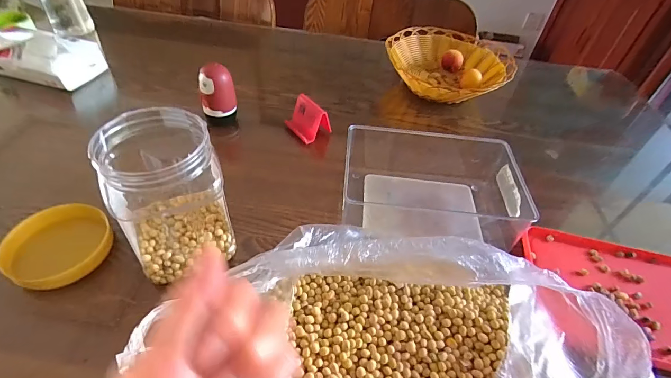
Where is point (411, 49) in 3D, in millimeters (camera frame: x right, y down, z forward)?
(145, -267, 682)

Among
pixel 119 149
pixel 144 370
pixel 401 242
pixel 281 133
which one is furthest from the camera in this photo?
pixel 281 133

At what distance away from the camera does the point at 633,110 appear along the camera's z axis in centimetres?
140.0

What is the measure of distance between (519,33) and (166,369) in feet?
7.813

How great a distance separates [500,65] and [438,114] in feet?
0.480

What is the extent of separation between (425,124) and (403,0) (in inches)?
16.08

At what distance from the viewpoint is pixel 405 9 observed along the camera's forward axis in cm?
86.2

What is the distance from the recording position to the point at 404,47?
2.215 feet

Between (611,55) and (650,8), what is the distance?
7.54 inches

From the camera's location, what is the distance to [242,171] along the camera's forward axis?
1.734ft

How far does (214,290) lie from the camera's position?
173mm

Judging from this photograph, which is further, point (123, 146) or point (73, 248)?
point (73, 248)

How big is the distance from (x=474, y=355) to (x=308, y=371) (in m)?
0.140

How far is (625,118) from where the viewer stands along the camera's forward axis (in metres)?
1.460

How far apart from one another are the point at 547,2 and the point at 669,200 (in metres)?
1.301

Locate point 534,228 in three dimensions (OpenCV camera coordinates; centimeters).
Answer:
(23.7, 4.7, 42.6)

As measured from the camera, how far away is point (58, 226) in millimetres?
390

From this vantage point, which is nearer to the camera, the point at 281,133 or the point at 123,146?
the point at 123,146

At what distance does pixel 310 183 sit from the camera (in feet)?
1.569

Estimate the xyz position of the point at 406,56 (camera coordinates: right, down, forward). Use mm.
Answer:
(133, -249, 674)

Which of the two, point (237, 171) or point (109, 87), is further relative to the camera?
point (109, 87)

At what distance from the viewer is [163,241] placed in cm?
35.8

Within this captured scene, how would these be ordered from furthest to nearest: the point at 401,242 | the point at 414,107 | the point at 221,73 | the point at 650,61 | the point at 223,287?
1. the point at 650,61
2. the point at 414,107
3. the point at 221,73
4. the point at 401,242
5. the point at 223,287
